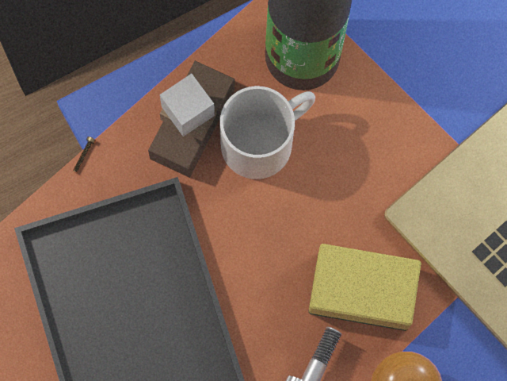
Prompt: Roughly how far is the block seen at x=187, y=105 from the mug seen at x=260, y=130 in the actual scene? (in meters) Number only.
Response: 0.13

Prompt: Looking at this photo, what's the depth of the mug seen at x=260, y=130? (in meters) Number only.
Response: 1.65

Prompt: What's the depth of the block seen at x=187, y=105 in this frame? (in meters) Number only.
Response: 1.55

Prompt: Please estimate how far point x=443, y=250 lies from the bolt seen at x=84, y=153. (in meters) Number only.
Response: 0.42

